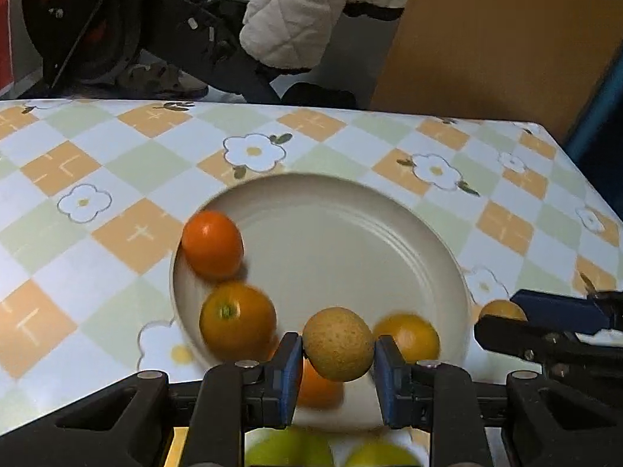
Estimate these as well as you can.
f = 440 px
(1) If the picture were mirrored vertically, on which side of the orange fruit at x=212, y=243 would the small round yellow-brown fruit at x=337, y=337 show up, left or right?
Solution: right
(2) If the orange fruit at x=212, y=243 and the small round yellow-brown fruit at x=337, y=337 swapped places, would the orange fruit at x=212, y=243 end up farther from the camera than it is now?
Solution: no
(3) Would the lens need a longer focus distance for the orange fruit at x=212, y=243 than for the small round yellow-brown fruit at x=337, y=337?
Solution: yes
(4) Does moving the orange fruit at x=212, y=243 rightward, as the camera sees it, eat into the gap between it and the small round yellow-brown fruit at x=337, y=337?
Solution: yes
(5) If pixel rows were numbered from the bottom of the photo upward, which of the small round yellow-brown fruit at x=337, y=337 or the orange fruit at x=212, y=243 would sit on a lower-numbered row?
Solution: the small round yellow-brown fruit
